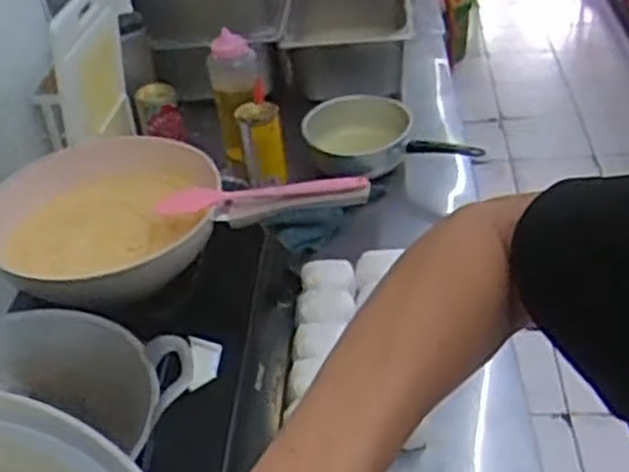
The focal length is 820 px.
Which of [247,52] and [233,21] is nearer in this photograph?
[247,52]

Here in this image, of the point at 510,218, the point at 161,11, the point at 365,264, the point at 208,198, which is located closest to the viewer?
the point at 510,218

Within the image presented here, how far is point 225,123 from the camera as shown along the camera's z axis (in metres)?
1.485

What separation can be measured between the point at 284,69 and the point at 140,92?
0.845ft

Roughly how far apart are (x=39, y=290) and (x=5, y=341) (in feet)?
0.341

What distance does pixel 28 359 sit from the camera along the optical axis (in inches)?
33.99

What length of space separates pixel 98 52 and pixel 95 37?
2.5 cm

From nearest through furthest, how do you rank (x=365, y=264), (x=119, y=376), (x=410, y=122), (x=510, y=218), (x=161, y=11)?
(x=510, y=218) → (x=119, y=376) → (x=365, y=264) → (x=410, y=122) → (x=161, y=11)

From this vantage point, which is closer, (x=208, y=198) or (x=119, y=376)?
(x=119, y=376)

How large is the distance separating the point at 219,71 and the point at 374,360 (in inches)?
41.26

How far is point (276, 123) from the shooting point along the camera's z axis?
1.305 meters

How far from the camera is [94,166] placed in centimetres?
106.5

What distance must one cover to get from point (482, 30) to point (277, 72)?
141.3 cm

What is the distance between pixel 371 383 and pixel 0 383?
0.594 m

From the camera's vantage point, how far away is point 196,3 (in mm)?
1584

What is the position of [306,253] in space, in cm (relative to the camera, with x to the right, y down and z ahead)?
(-1.3, 2.7, 125.6)

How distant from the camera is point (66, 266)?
0.992m

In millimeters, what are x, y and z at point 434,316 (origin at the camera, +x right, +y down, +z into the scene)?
(64, 42, 434)

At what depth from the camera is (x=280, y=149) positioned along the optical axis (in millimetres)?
1337

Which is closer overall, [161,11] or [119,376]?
[119,376]

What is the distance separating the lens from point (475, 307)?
1.437 ft

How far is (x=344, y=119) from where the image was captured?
139.0 centimetres

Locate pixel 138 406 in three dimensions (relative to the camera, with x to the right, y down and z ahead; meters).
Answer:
(-0.180, 0.175, 0.843)
